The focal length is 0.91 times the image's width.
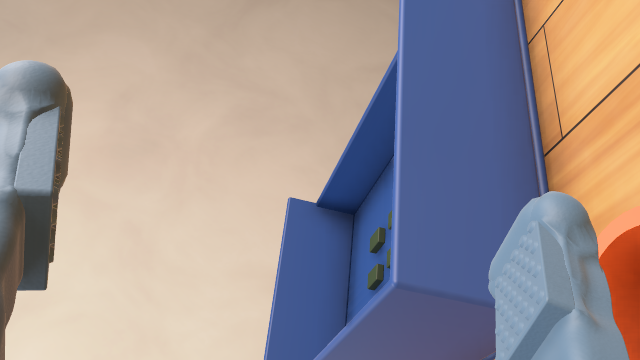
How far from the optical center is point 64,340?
5.767 feet

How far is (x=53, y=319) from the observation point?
1.78 meters

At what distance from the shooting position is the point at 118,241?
196.2 cm

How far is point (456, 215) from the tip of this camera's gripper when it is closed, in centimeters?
26.7

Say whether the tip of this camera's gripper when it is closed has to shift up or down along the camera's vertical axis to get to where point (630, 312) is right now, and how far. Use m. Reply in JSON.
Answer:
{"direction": "down", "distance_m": 0.042}

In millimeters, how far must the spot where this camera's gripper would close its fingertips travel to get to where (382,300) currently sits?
246

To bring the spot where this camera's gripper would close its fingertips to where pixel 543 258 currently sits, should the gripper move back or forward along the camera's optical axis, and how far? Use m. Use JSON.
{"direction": "back", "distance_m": 0.019}

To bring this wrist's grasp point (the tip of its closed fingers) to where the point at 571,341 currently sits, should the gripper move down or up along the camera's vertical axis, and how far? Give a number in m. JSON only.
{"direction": "down", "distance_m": 0.027}

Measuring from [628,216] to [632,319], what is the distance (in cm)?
3.7

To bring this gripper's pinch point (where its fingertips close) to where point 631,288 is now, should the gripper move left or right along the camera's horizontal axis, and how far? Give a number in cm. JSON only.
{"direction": "right", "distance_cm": 10.4}

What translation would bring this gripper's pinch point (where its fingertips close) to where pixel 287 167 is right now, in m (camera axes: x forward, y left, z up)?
(2.164, 0.123, 0.049)

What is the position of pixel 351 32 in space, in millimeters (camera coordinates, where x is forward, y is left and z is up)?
(2806, -150, 705)

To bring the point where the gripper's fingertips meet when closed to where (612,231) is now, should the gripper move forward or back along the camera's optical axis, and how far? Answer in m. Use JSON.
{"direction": "forward", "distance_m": 0.045}

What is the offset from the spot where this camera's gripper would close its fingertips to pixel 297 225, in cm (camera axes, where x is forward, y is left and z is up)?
(75.9, 3.0, -6.9)

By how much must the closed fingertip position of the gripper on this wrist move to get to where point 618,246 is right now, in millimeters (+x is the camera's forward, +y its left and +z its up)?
(46, -97, -20)

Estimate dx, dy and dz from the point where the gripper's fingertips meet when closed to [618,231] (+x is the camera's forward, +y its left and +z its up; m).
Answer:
(0.043, -0.095, -0.015)

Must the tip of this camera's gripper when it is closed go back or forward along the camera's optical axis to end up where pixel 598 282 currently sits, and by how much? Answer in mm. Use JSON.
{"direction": "back", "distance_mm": 18}

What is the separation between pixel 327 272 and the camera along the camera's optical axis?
2.844ft
